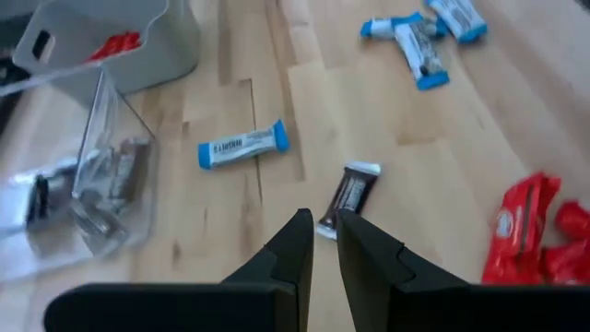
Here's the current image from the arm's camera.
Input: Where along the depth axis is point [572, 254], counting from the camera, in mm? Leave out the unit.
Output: 184
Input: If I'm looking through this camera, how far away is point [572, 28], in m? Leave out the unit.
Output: 0.297
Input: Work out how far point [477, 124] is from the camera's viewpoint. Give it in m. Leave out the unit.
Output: 0.267
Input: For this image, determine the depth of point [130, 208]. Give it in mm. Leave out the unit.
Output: 297
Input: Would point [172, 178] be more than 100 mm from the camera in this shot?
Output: Yes.
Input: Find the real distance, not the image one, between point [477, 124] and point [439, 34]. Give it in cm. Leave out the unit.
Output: 12.0
